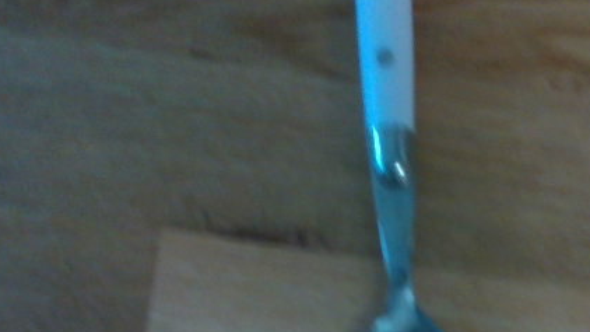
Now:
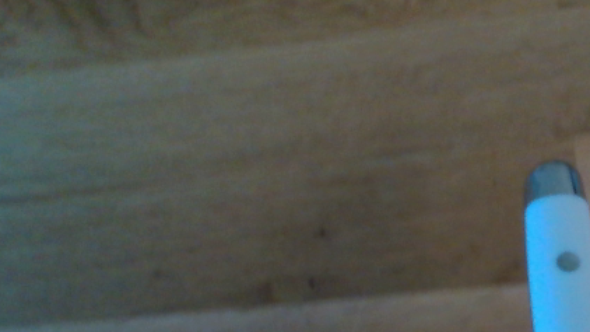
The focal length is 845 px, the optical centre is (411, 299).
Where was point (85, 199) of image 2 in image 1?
out of view
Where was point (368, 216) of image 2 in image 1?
out of view
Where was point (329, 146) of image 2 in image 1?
out of view
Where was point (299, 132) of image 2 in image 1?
out of view
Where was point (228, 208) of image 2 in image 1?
out of view
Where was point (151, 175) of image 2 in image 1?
out of view
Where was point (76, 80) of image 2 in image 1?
out of view
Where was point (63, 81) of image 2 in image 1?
out of view
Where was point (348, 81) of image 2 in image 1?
out of view
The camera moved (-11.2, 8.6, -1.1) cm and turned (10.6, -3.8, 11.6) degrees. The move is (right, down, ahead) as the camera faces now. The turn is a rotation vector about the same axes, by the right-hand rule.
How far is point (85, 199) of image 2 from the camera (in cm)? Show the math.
Same point in image 1: out of view, so can't triangulate
Depth by eye ≈ 29.0 cm
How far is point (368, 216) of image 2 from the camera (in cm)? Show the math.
Same point in image 1: out of view, so can't triangulate
Depth by eye ≈ 27.1 cm
